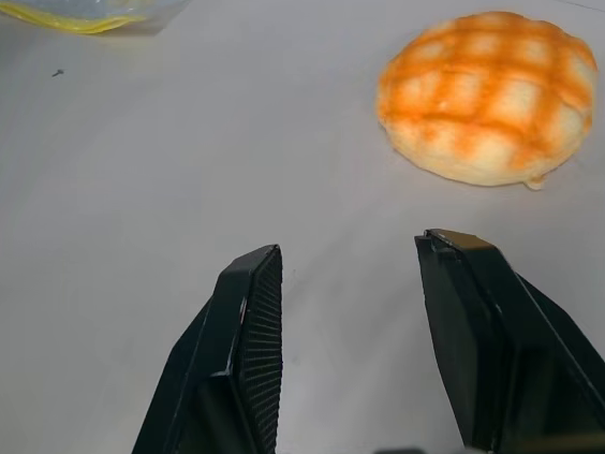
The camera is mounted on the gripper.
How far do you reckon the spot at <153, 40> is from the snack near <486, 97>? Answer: 22.9 centimeters
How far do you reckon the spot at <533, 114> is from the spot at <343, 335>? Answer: 11.5 centimeters
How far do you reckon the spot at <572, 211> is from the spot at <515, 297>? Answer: 12.9 centimeters
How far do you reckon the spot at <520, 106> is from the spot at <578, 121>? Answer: 2.7 centimeters
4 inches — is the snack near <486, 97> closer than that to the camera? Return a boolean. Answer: False
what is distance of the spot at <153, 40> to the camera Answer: 28.9 centimeters
